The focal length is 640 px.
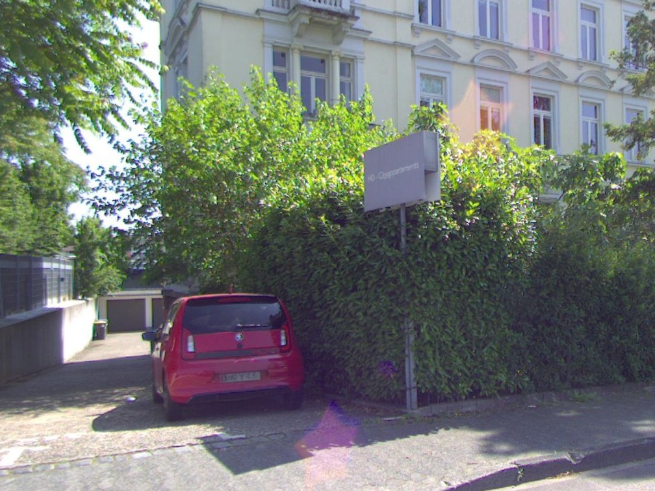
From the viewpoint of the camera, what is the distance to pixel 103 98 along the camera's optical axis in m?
11.7

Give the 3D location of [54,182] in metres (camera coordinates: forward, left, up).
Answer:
(51.47, 19.79, 4.41)

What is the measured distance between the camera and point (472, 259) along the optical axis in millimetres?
7200

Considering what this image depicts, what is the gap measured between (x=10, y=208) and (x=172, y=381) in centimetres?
2872

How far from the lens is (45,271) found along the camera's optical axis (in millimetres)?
29097

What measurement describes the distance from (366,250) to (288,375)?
177 cm

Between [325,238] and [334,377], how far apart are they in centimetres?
192

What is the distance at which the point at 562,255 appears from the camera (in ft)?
24.9

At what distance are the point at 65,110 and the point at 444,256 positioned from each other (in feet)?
18.2

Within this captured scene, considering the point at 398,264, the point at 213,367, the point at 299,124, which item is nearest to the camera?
the point at 398,264

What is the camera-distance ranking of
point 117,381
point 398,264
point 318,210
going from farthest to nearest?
point 117,381 → point 318,210 → point 398,264

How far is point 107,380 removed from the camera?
14.3 metres

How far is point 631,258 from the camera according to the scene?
8327 millimetres

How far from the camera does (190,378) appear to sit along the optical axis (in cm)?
748

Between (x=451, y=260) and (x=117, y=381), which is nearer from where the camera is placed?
(x=451, y=260)

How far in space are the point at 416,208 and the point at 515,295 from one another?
5.19 ft

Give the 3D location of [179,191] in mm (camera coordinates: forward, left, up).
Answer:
(13465, 2875, 1027)

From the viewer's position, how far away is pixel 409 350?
6.94 meters

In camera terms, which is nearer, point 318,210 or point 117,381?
point 318,210

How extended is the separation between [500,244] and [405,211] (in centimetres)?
125

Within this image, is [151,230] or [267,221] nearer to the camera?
[267,221]

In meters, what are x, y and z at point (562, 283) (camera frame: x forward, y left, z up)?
(7.66, -2.93, -0.45)

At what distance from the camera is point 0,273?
2041cm
